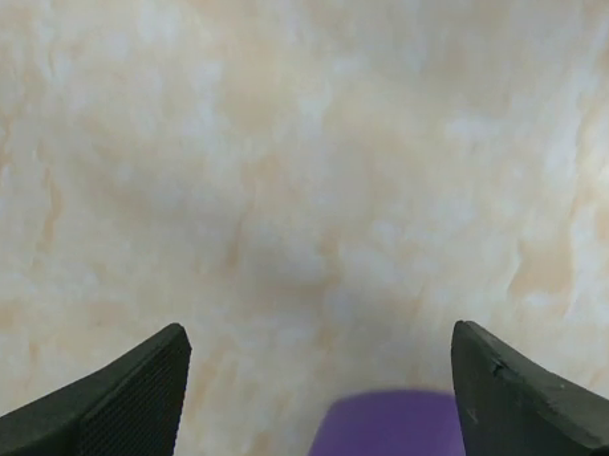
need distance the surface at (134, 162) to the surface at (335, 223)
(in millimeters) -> 129 mm
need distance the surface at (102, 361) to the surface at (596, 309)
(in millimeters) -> 307 mm
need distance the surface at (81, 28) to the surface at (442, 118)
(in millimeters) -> 216 mm
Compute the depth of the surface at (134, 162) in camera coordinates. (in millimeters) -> 348 mm
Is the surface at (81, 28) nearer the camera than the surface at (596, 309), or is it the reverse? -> The surface at (596, 309)
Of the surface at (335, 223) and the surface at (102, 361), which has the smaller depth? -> The surface at (335, 223)
